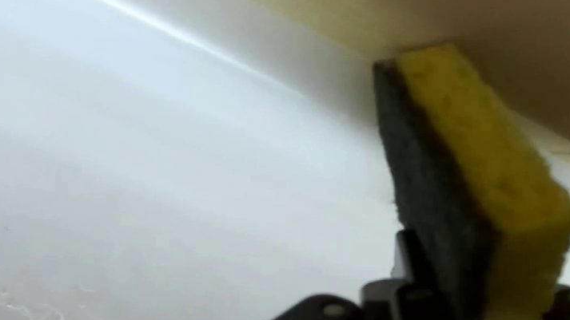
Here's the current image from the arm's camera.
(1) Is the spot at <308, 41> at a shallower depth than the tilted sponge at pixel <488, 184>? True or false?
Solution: false
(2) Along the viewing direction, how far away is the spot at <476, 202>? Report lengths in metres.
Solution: approximately 0.096 m
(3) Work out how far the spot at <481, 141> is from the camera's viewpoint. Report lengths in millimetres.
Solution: approximately 109 mm
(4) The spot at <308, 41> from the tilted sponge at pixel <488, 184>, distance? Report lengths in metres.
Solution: approximately 0.084 m
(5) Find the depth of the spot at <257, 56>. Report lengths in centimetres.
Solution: approximately 17.8 cm
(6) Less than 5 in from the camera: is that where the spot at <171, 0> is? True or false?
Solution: false
